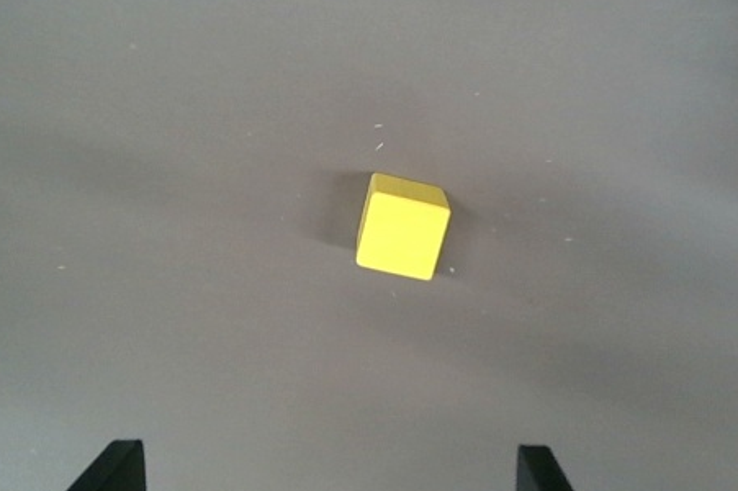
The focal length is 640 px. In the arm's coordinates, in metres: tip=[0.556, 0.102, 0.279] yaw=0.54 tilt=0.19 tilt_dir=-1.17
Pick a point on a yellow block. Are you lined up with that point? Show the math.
Yellow block: at (401, 228)
Going straight down, the gripper lands at: (367, 212)
Error right in the image ≈ 0.021 m
Error up in the image ≈ -0.010 m
Image right, in the arm's axes = (cos(yaw), sin(yaw)) = (cos(0.54), sin(0.54)) = (0.858, 0.514)
Image up, in the arm's axes = (-sin(yaw), cos(yaw)) = (-0.514, 0.858)
Move = error right * image right + error up * image up = 0.021 * (0.858, 0.514) + (-0.010) * (-0.514, 0.858) = (0.023, 0.002) m
Goal = tip + move = (0.556, 0.102) + (0.023, 0.002) = (0.579, 0.104) m
Length of the move = sqrt(0.023^2 + 0.002^2) = 0.023 m
Lined up (within 0.02 m)? 0.023 >= 0.02, so no
